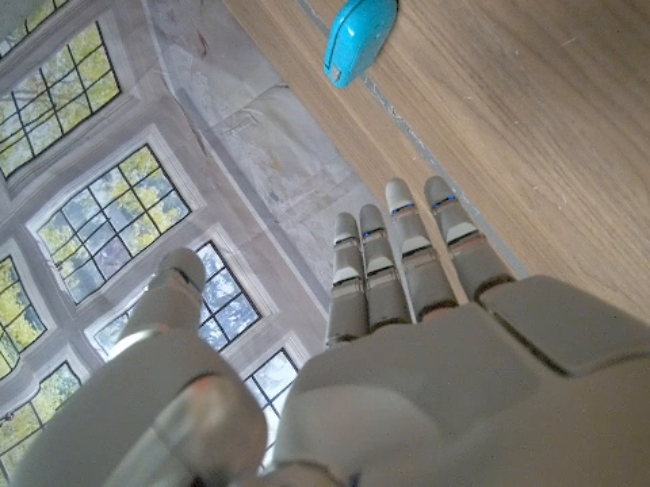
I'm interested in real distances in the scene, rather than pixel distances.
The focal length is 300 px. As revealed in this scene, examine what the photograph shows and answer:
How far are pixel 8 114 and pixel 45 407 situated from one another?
546 millimetres

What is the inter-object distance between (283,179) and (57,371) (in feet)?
1.739

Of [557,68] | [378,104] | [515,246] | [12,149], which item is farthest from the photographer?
[12,149]

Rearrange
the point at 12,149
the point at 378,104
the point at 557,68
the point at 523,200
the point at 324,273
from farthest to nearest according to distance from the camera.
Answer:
the point at 12,149 > the point at 324,273 > the point at 378,104 > the point at 523,200 > the point at 557,68

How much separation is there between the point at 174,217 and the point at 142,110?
0.218 meters

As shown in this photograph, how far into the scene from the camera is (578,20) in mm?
140

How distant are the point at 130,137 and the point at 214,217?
0.757 ft

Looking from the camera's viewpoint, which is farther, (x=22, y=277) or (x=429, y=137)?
(x=22, y=277)

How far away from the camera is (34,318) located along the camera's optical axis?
0.599m

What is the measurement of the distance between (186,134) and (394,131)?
44.4 centimetres

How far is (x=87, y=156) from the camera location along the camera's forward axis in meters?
0.629

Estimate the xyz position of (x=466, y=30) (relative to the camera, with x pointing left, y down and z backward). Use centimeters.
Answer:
(-9.4, -12.9, -19.6)

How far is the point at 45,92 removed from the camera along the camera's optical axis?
0.665 meters

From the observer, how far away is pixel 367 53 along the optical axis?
0.253 meters

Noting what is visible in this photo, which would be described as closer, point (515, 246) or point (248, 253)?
point (515, 246)

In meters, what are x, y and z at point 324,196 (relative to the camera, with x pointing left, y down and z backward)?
(-0.001, -0.083, -0.591)

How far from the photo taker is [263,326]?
549 mm

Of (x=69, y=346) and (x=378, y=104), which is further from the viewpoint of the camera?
(x=69, y=346)

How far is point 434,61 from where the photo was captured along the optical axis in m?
0.238

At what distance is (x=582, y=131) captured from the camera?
16.9 cm

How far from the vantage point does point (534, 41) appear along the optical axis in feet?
0.537

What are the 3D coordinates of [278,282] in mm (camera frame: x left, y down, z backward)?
(84, 66, -561)

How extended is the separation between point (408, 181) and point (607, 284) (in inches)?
9.73
